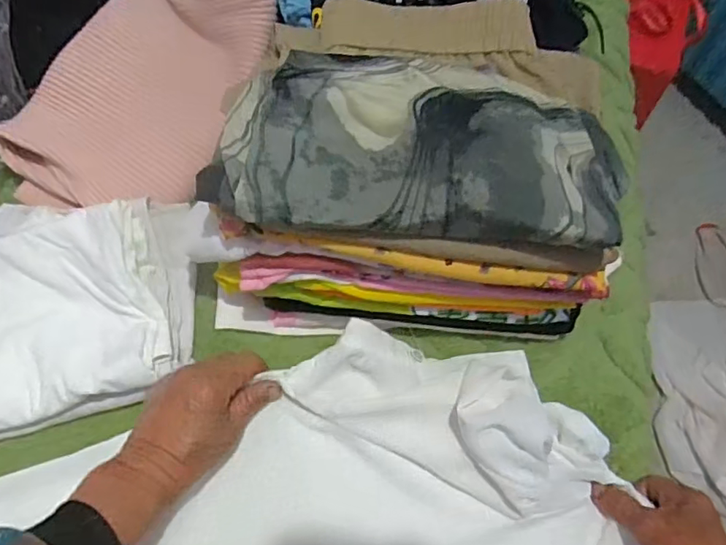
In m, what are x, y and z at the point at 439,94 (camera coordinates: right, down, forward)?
(0.050, -0.116, 0.363)

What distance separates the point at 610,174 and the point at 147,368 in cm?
36.5

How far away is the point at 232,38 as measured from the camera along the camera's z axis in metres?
0.55

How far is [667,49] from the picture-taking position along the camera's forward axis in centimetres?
88.0

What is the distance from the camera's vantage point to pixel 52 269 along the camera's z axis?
479mm

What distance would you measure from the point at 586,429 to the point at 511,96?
0.26 metres

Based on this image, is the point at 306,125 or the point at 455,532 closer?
the point at 306,125

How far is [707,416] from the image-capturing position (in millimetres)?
844

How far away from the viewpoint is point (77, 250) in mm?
470

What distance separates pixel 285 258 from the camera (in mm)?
404

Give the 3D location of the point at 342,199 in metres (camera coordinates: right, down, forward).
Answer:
(-0.013, -0.046, 0.348)

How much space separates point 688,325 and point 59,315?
934 millimetres

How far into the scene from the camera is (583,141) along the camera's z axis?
37.0cm

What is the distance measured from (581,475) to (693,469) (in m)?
0.52

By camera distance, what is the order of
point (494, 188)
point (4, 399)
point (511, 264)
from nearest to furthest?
point (494, 188), point (511, 264), point (4, 399)

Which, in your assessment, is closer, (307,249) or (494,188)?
(494,188)

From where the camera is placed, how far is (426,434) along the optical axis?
16.62 inches

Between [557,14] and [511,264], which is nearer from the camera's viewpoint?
[511,264]

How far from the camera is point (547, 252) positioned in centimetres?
36.7

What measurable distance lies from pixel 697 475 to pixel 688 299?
0.30 m

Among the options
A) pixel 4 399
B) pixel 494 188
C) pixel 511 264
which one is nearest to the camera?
pixel 494 188

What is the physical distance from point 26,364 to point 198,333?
0.442 ft

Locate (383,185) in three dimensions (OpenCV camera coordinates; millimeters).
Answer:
(12, -54, 345)
